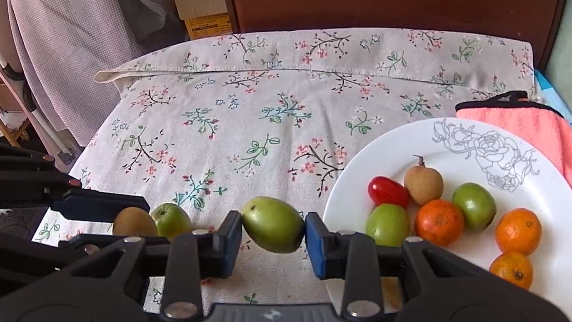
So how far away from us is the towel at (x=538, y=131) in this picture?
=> 19.4 cm
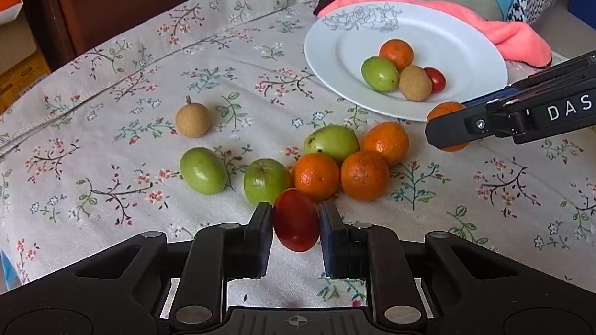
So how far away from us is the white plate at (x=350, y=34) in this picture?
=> 36.6 cm
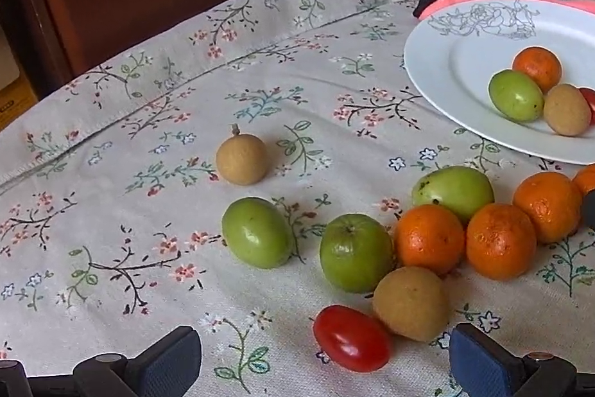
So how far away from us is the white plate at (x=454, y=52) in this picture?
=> 31.1 cm
